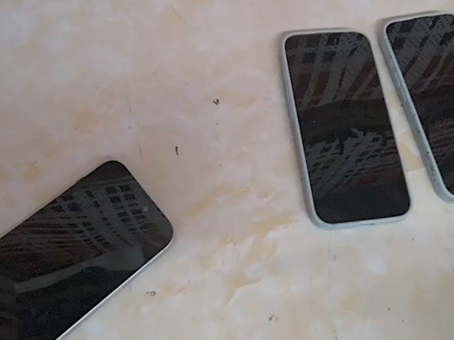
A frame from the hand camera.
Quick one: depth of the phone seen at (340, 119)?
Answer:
32.1 centimetres
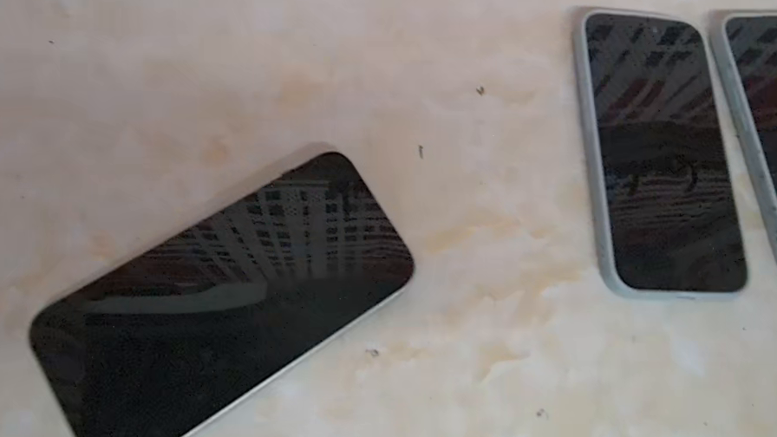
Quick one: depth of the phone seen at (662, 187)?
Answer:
29.2 centimetres
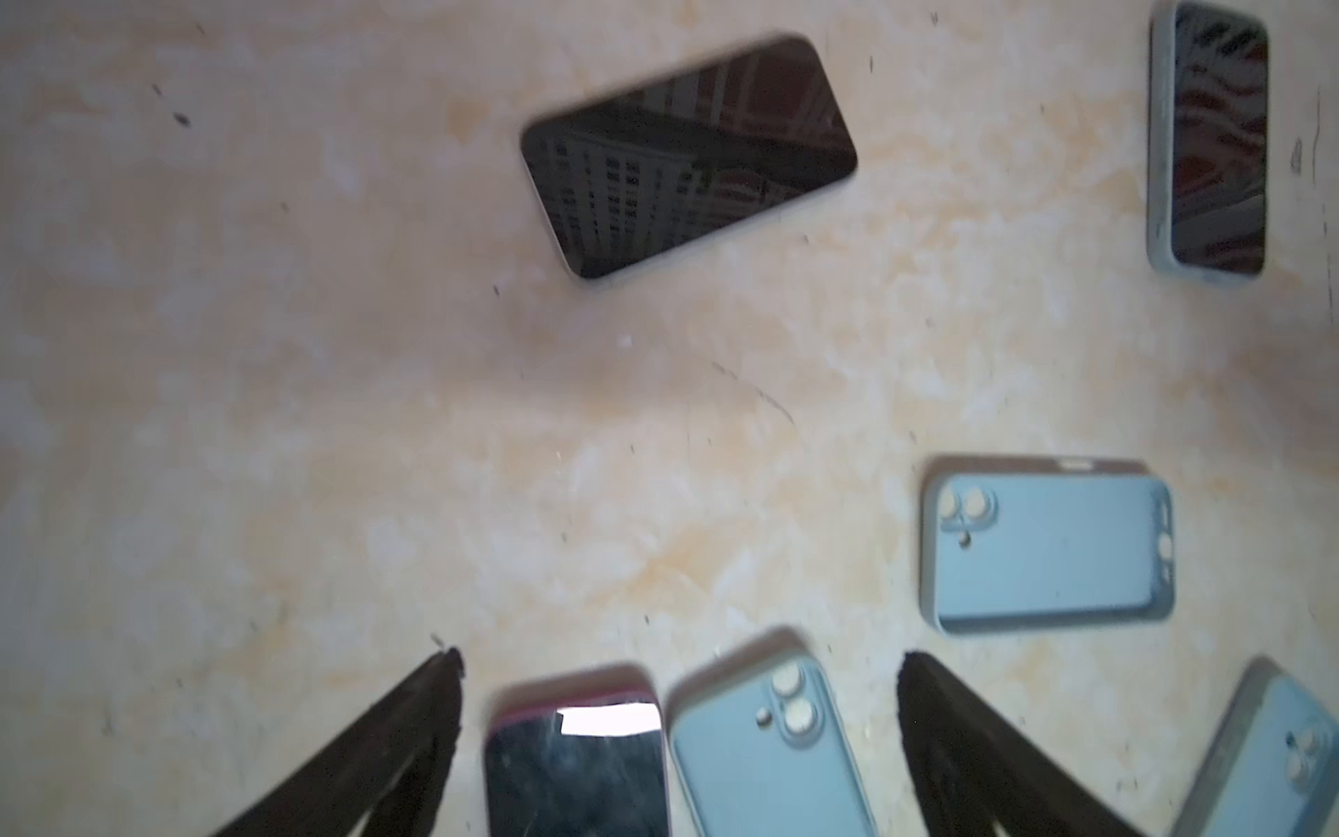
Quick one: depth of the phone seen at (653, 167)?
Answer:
20.7 centimetres
